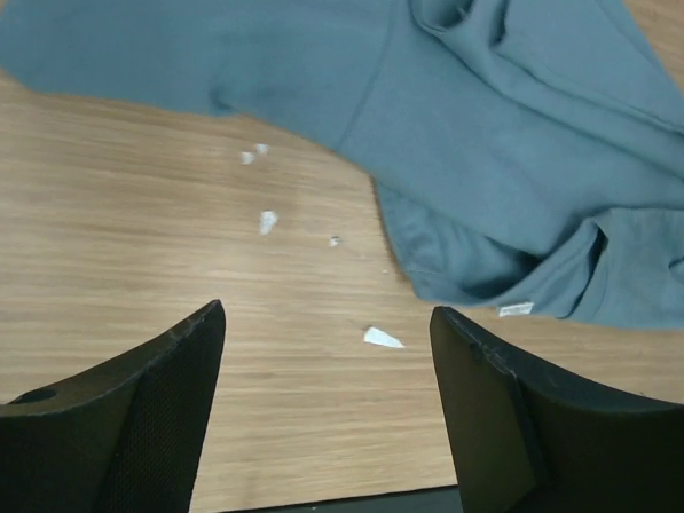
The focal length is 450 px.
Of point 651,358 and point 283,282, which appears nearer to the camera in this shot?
point 283,282

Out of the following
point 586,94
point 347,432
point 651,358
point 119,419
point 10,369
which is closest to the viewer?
point 119,419

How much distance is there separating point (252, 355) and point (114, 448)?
23.9 cm

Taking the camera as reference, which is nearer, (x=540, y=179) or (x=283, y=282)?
(x=283, y=282)

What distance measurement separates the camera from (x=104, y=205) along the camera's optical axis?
0.825 feet

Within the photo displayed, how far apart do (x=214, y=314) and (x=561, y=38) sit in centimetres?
30.5

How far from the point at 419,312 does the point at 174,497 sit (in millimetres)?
261

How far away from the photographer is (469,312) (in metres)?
0.36

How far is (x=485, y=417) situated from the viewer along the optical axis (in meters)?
0.10

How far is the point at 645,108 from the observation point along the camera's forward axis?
341 millimetres

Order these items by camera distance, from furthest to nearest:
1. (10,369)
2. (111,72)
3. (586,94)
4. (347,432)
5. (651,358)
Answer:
(651,358) → (347,432) → (586,94) → (10,369) → (111,72)

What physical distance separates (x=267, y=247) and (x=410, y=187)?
0.333 feet

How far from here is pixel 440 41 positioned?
0.905ft

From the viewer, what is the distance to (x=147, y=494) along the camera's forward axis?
0.08m

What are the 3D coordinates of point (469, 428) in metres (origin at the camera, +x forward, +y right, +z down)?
(0.107, 0.030, 0.041)

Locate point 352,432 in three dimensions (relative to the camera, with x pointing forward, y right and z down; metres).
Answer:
(0.351, 0.008, 0.137)

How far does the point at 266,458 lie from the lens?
13.05 inches

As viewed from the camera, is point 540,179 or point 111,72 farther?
point 540,179

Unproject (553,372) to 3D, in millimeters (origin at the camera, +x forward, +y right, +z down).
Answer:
(87, 41, 23)

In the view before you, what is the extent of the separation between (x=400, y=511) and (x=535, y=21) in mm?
395

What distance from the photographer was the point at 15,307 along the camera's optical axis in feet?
0.82

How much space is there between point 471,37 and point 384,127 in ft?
0.24

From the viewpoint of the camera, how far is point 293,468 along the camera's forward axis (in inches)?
13.47
